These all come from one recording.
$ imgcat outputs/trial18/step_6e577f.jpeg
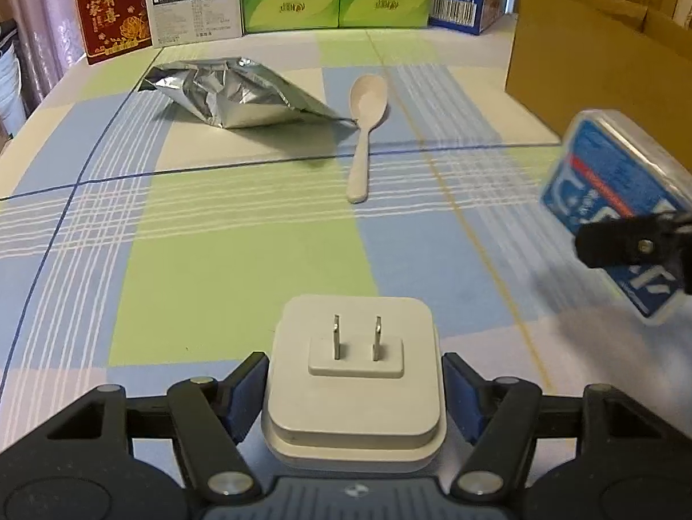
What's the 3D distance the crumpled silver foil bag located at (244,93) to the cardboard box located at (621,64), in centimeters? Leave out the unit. 29.8
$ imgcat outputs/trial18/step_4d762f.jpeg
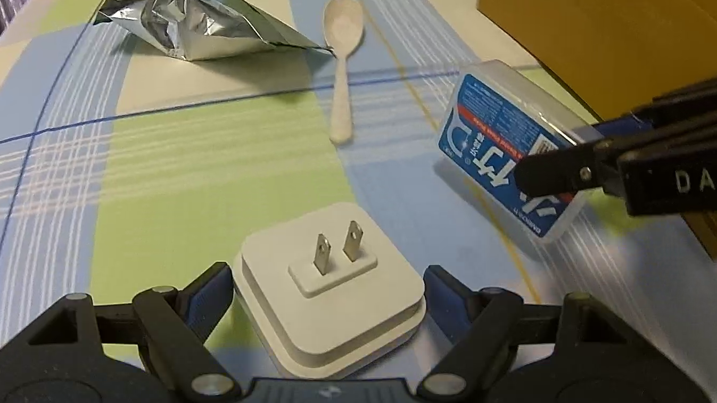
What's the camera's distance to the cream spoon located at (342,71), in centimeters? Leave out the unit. 28.5
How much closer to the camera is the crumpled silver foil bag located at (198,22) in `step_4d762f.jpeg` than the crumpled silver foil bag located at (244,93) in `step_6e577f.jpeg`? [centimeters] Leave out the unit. 4.8
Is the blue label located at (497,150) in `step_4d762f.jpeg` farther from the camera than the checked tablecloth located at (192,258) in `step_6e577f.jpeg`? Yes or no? No.
